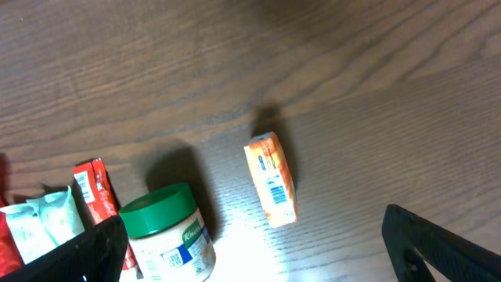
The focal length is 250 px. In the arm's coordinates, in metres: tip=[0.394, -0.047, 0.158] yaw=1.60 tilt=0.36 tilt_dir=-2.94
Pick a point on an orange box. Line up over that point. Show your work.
Orange box: pixel (268, 168)
Where the gripper would land: (257, 172)
Offset right in the picture ≈ 0.009 m
Offset up in the picture ≈ 0.004 m
Picture right, in the arm's axes = (cos(yaw), sin(yaw)) = (cos(1.60), sin(1.60)) = (-0.029, 1.000)
Picture up, in the arm's axes = (-sin(yaw), cos(yaw)) = (-1.000, -0.029)
Move = offset right * picture right + offset up * picture up = 0.009 * (-0.029, 1.000) + 0.004 * (-1.000, -0.029) = (-0.004, 0.009) m
New position = tip + move = (0.394, -0.047) + (-0.004, 0.009) = (0.390, -0.038) m
Length of the move = sqrt((-0.004)^2 + 0.009^2) = 0.010 m
Lined up already (within 0.02 m)? 0.010 < 0.02, so yes
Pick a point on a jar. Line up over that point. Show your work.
Jar: pixel (169, 239)
Where the gripper would land: (257, 172)
Offset right in the picture ≈ -0.072 m
Offset up in the picture ≈ -0.056 m
Picture right, in the arm's axes = (cos(yaw), sin(yaw)) = (cos(1.60), sin(1.60)) = (-0.029, 1.000)
Picture up, in the arm's axes = (-sin(yaw), cos(yaw)) = (-1.000, -0.029)
Move = offset right * picture right + offset up * picture up = -0.072 * (-0.029, 1.000) + (-0.056) * (-1.000, -0.029) = (0.058, -0.070) m
New position = tip + move = (0.394, -0.047) + (0.058, -0.070) = (0.452, -0.117) m
Length of the move = sqrt(0.058^2 + (-0.070)^2) = 0.091 m
Lined up already (within 0.02 m)? 0.091 >= 0.02, so no
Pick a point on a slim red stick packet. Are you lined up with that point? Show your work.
Slim red stick packet: pixel (89, 171)
Where the gripper would land: (257, 172)
Offset right in the picture ≈ -0.179 m
Offset up in the picture ≈ -0.014 m
Picture right, in the arm's axes = (cos(yaw), sin(yaw)) = (cos(1.60), sin(1.60)) = (-0.029, 1.000)
Picture up, in the arm's axes = (-sin(yaw), cos(yaw)) = (-1.000, -0.029)
Move = offset right * picture right + offset up * picture up = -0.179 * (-0.029, 1.000) + (-0.014) * (-1.000, -0.029) = (0.019, -0.179) m
New position = tip + move = (0.394, -0.047) + (0.019, -0.179) = (0.413, -0.226) m
Length of the move = sqrt(0.019^2 + (-0.179)^2) = 0.180 m
Lined up (within 0.02 m)? 0.180 >= 0.02, so no
